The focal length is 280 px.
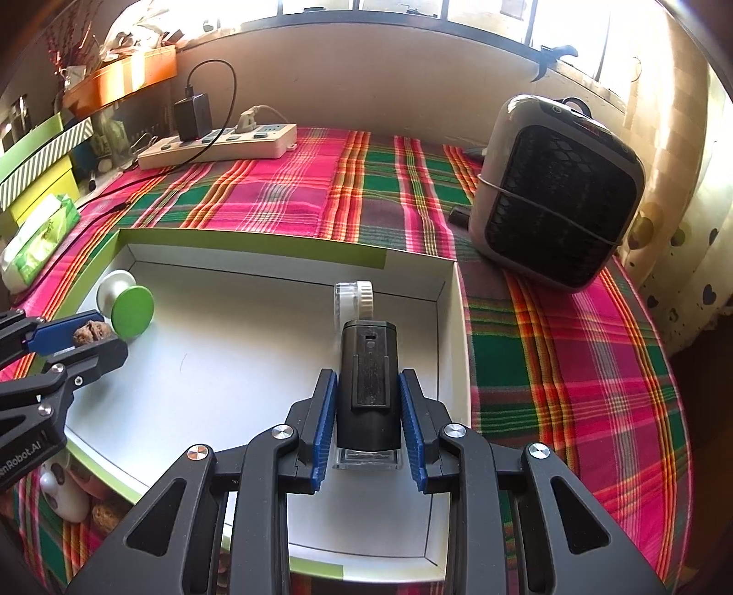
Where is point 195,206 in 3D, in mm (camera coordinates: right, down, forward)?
(-162, -97, 223)

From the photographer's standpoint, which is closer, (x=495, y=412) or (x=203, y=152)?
(x=495, y=412)

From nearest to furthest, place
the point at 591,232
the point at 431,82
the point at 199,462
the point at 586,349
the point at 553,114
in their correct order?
the point at 199,462, the point at 553,114, the point at 591,232, the point at 586,349, the point at 431,82

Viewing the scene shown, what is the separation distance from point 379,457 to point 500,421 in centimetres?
7.3

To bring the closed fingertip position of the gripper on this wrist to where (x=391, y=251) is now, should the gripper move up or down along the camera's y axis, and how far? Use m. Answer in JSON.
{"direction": "up", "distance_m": 0.066}

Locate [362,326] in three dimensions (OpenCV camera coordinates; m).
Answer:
(-0.001, 0.008, 0.126)

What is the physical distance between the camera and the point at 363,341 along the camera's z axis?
0.120m

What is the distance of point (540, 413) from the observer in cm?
12.9

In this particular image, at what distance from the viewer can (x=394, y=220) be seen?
0.222 metres

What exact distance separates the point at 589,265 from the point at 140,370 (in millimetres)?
298

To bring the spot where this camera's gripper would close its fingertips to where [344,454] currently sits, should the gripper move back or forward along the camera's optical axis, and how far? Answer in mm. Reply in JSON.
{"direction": "back", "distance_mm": 34}

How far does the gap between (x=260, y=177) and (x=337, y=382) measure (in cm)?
24.3

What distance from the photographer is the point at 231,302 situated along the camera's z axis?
15.7 centimetres

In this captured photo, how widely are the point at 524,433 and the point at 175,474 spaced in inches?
6.06

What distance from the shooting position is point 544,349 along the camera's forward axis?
6.12 inches

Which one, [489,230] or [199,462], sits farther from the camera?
[489,230]

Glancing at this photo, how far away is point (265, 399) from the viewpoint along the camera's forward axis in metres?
0.124

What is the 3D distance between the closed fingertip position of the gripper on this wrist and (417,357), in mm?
33

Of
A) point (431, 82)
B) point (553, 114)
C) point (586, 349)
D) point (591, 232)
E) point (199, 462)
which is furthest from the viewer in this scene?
point (431, 82)

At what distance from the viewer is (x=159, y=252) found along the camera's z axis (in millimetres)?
163

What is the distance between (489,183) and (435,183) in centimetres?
13.3

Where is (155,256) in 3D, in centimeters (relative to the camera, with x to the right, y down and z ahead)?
(-15.5, -3.8, 16.6)

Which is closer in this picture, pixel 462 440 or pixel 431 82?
pixel 462 440

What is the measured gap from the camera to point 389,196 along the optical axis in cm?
25.2

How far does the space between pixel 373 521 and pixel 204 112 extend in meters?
0.469

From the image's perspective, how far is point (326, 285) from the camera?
169 mm

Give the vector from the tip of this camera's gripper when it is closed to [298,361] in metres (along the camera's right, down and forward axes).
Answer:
(-0.035, -0.009, 0.009)
